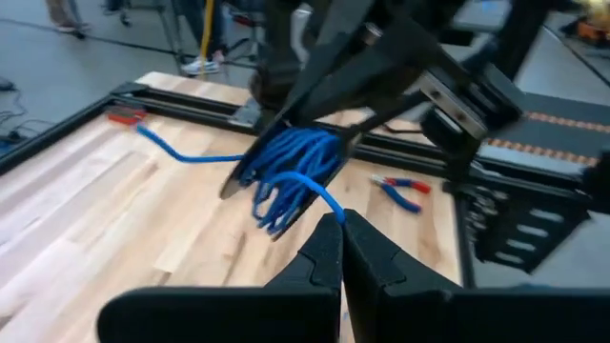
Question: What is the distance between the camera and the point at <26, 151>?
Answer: 0.516 m

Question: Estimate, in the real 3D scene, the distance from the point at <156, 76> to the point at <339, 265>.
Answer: 0.842 m

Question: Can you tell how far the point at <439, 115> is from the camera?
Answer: 0.203 m

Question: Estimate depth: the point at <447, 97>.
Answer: 0.184 m

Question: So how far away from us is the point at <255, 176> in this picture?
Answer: 0.142 m

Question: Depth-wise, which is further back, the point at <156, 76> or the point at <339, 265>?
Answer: the point at <156, 76>

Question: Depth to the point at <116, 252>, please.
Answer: 0.399 m

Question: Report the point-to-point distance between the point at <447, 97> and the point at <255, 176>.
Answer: 0.124 m

